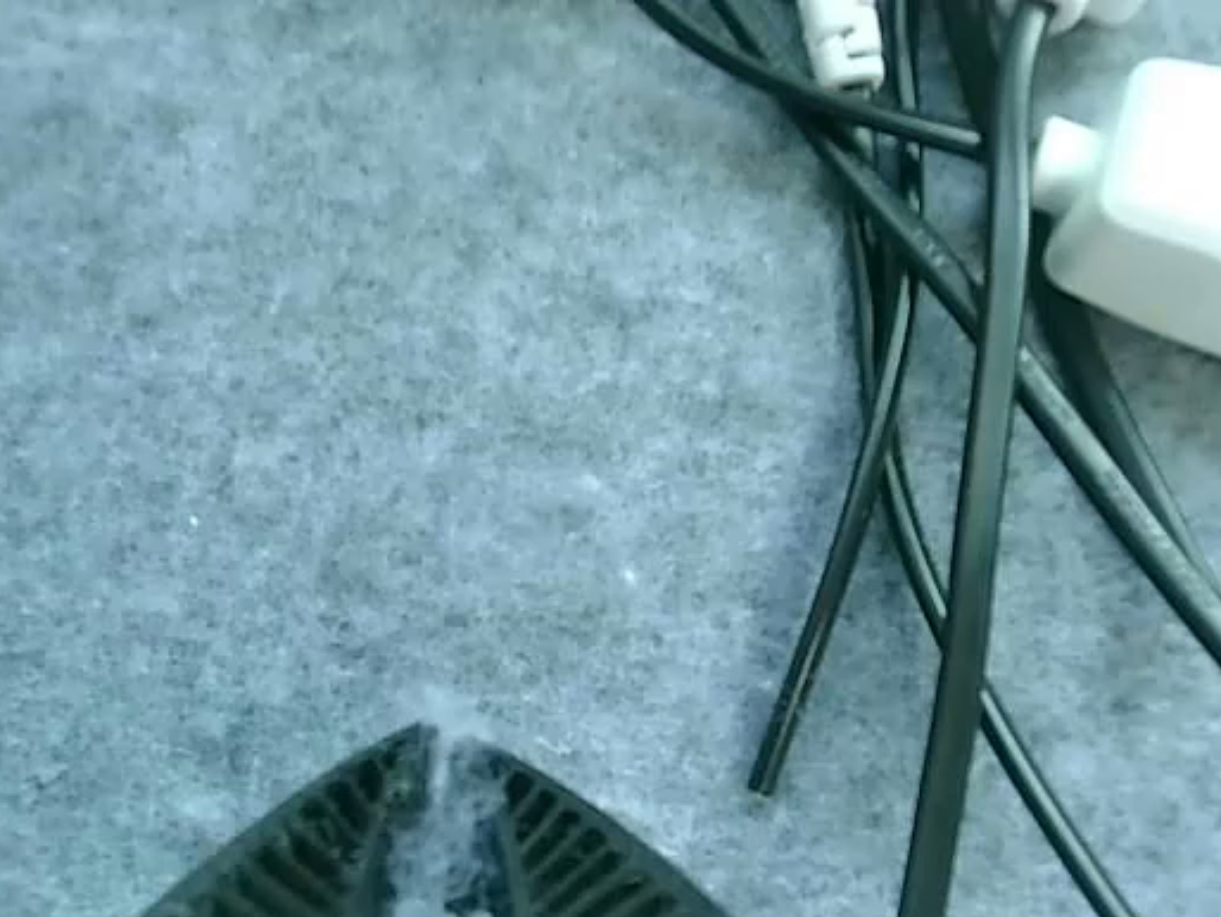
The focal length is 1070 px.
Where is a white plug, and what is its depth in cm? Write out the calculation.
Position in the image: (1153, 191)
Opposite edges: (1147, 62), (1147, 326)
Size in pixels = 326 - 62 = 264 px
Real size ≈ 3.4 cm
Distance from the camera = focal length · real size / size in pixels = 1070 · 3.4 / 264 = 13.8 cm
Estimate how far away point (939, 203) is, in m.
0.158
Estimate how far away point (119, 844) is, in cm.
14.3
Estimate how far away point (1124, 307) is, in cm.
14.7
